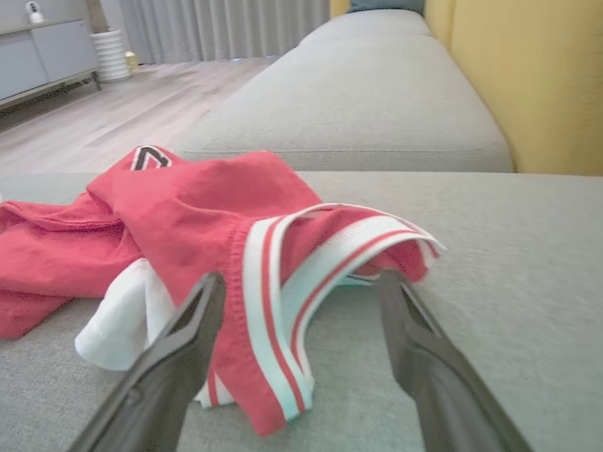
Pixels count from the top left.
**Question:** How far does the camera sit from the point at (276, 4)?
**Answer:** Close to 3413 mm.

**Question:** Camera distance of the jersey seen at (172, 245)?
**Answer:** It's roughly 157 mm from the lens.

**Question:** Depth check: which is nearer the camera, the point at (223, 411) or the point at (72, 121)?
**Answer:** The point at (223, 411) is in front.

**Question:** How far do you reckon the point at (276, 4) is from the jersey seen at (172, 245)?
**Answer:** About 3788 mm apart.

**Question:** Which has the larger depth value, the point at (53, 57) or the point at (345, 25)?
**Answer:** That would be the point at (53, 57).

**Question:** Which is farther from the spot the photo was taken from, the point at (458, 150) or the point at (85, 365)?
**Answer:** The point at (458, 150) sits farther back.

